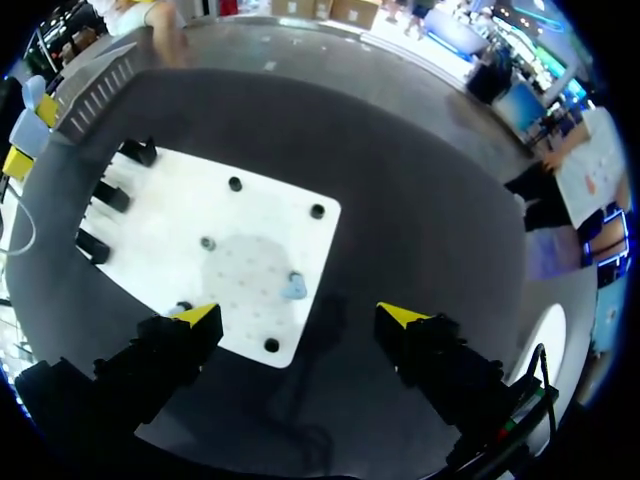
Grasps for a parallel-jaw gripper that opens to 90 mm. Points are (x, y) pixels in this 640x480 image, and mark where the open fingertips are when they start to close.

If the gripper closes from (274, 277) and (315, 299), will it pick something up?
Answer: Yes

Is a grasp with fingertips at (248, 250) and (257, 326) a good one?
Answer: No

